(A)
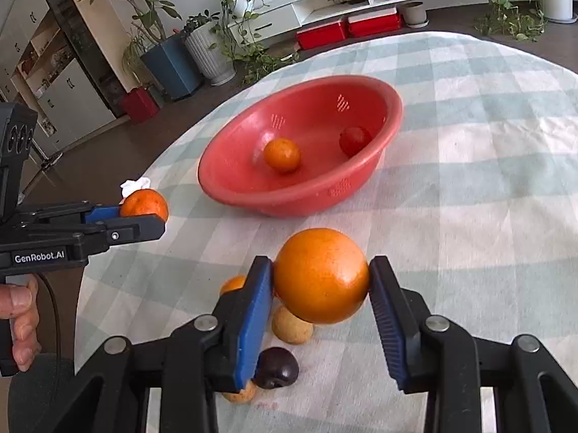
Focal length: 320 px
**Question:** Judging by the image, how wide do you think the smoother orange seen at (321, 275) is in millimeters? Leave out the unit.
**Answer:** 35

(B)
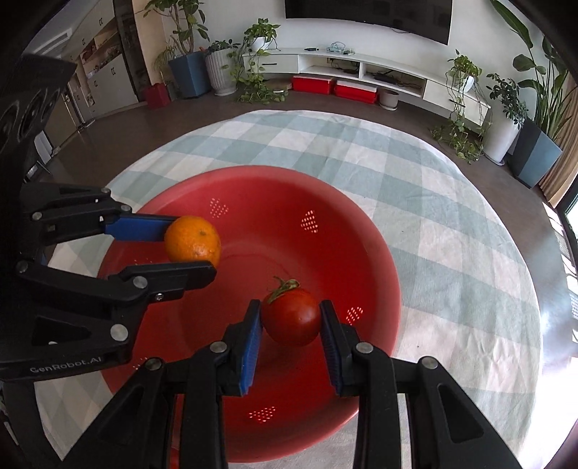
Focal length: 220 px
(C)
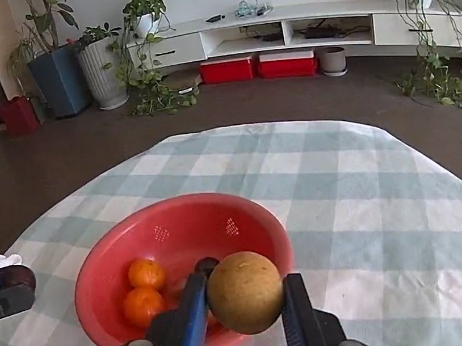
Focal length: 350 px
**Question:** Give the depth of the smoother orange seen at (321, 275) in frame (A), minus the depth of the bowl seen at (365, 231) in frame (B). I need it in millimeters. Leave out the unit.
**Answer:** -26

